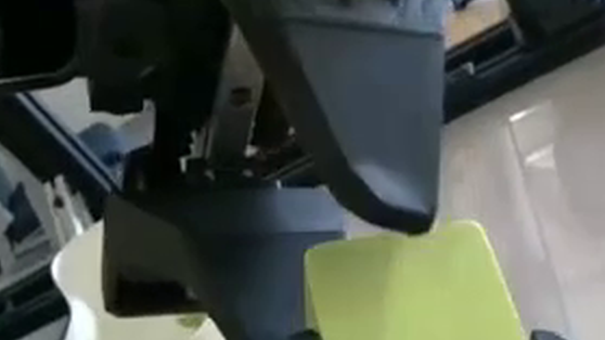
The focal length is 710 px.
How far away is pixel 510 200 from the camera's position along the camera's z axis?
37.3cm

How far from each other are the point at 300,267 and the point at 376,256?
49 millimetres

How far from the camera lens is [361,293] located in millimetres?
105

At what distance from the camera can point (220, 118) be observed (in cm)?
17.3

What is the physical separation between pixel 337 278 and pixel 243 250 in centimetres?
5.4

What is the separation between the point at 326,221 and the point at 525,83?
0.327 m

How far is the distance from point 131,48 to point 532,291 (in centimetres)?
21.9

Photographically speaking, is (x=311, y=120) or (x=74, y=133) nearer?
(x=311, y=120)

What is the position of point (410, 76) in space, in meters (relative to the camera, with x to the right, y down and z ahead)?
(0.017, -0.014, 0.109)

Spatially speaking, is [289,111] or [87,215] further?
[87,215]

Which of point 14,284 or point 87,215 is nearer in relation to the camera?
point 87,215

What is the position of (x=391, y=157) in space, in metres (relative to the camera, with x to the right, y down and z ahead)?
(0.013, -0.002, 0.099)

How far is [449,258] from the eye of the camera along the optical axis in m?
0.107

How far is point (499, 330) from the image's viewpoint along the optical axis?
0.328ft

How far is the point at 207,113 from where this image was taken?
0.175 meters

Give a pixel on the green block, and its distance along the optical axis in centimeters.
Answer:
[415, 325], 10.1 centimeters

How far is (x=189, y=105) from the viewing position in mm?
175

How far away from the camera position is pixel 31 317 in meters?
0.652
